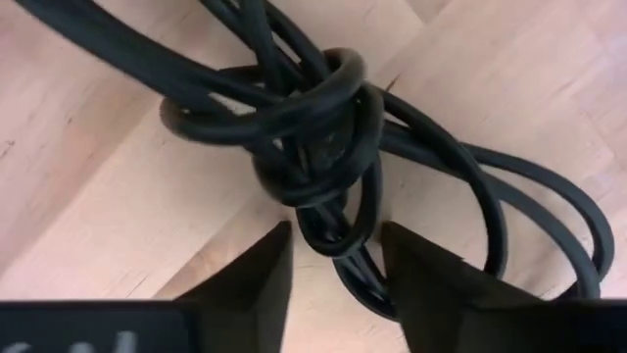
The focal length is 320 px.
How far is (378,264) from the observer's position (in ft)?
0.355

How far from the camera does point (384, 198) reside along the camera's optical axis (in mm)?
101

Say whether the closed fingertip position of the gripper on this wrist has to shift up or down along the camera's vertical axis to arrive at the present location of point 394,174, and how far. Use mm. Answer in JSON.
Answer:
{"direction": "up", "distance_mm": 20}

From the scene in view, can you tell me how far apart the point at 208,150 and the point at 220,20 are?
1.41 inches

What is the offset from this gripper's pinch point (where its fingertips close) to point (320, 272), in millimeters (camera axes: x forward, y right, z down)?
(1, -7, 14)

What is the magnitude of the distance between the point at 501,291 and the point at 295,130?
1.99 inches

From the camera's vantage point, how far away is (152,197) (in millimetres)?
99

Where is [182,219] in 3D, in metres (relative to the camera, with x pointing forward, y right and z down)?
(0.102, -0.041, 0.013)

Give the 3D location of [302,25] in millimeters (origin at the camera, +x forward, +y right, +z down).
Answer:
(83, -2, -40)

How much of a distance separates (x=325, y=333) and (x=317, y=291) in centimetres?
2.1

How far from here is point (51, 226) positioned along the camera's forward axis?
0.332 feet

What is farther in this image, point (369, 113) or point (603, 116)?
point (603, 116)

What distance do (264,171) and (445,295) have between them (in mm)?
47

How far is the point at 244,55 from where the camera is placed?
8.6 centimetres

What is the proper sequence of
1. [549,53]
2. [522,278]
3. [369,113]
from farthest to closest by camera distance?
1. [522,278]
2. [549,53]
3. [369,113]

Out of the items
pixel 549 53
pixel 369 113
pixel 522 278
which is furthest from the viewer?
pixel 522 278

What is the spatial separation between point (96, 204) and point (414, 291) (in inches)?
3.85

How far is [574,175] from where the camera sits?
0.329 ft

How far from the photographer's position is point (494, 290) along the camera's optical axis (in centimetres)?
6.1

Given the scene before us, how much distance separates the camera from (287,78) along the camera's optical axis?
2.98 inches

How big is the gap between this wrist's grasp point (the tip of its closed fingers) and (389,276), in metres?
0.021

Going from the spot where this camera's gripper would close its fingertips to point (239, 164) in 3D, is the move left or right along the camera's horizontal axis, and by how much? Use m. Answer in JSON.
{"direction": "left", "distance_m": 0.032}

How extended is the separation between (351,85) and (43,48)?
8.2cm

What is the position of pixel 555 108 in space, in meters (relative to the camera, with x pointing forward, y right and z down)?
(0.093, 0.072, -0.021)

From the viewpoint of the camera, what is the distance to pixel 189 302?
36 mm

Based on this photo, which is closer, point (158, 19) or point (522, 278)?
point (158, 19)
